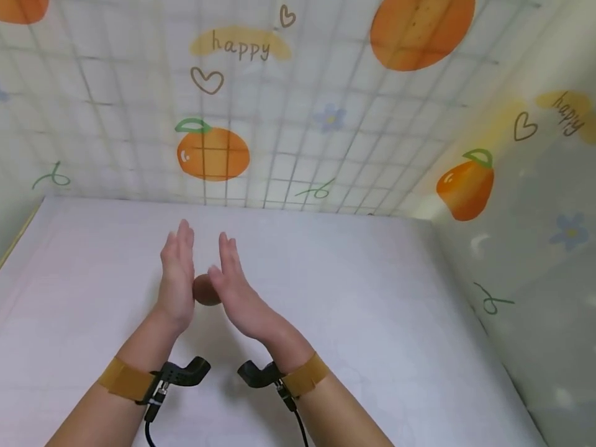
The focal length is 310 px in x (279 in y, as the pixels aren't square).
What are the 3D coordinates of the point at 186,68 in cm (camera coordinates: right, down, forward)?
(-18.7, -28.8, 50.3)

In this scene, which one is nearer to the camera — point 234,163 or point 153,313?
point 153,313

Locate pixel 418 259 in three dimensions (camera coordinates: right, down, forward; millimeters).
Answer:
(307, 101, 813)

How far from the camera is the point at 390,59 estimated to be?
0.52 m

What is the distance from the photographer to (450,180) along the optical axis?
78.0 cm

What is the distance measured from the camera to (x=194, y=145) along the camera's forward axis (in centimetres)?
63.4

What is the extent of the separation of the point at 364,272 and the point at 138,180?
0.59 metres

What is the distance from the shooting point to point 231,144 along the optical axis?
2.117ft

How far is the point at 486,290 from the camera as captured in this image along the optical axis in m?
0.68

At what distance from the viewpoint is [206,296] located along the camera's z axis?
450 mm

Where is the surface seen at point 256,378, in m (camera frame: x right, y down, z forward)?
(-0.059, 0.239, 0.424)

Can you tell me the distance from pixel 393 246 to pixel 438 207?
0.535 feet

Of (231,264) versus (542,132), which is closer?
(231,264)

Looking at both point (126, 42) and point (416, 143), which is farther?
point (416, 143)

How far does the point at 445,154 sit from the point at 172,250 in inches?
24.40

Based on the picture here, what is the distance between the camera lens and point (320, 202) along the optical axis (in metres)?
0.84

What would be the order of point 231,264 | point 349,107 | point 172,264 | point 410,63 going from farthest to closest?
point 349,107, point 410,63, point 231,264, point 172,264

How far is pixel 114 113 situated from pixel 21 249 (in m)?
0.38

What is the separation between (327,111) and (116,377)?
0.56m

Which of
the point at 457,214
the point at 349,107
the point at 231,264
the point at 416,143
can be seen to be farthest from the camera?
the point at 457,214

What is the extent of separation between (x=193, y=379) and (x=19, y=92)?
2.046ft

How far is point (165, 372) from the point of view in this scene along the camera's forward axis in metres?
0.38

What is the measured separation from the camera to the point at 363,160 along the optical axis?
709 millimetres
